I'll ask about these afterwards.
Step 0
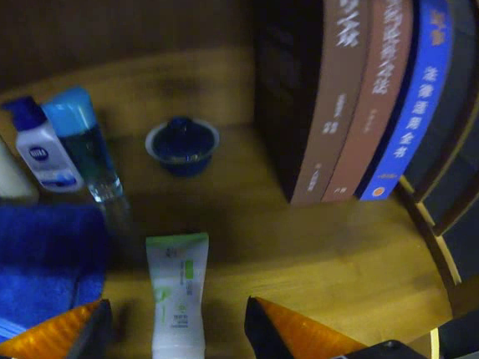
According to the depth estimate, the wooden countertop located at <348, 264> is 0.224 m from the camera.
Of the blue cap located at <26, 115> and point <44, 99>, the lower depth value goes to the blue cap located at <26, 115>.
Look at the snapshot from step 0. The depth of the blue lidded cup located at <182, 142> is 0.262 m.
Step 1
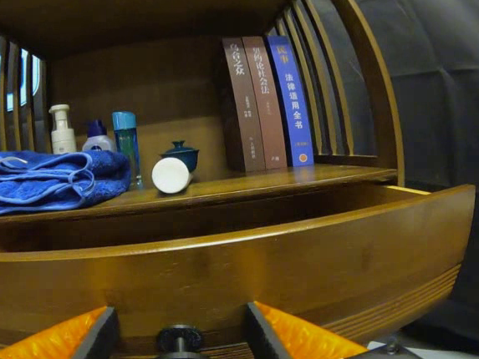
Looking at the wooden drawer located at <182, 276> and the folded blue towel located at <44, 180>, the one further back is the folded blue towel.
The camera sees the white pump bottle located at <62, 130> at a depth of 0.395 m.
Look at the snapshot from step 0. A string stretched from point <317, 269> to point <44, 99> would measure 0.378 m.
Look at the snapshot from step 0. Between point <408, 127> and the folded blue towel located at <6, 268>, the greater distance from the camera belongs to point <408, 127>.
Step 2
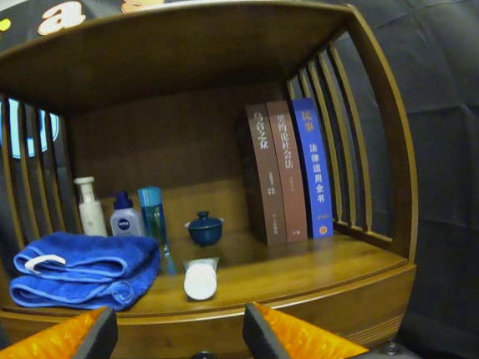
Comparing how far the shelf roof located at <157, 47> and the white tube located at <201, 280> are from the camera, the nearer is the white tube.
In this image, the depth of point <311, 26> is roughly 0.324 m.
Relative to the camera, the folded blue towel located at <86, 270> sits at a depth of 0.262 m.
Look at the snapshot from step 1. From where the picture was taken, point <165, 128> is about 0.556 m away.
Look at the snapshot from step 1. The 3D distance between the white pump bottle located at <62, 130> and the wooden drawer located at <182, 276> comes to 0.414 m.
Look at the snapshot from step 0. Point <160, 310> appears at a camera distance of 0.176 m.
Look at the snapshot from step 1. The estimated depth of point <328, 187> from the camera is 0.268 m.
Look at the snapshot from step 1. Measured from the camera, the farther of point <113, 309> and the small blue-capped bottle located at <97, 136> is the small blue-capped bottle located at <97, 136>.
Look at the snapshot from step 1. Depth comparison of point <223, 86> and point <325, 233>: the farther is point <223, 86>.
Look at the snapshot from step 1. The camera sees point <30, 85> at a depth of 0.391 m.
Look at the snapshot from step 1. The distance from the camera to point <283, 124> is 0.448 m.
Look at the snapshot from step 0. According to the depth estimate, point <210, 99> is 0.335 m from the camera.
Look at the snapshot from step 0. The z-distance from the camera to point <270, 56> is 0.247 m.
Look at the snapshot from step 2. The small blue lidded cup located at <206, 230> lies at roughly 0.474 m from the camera.
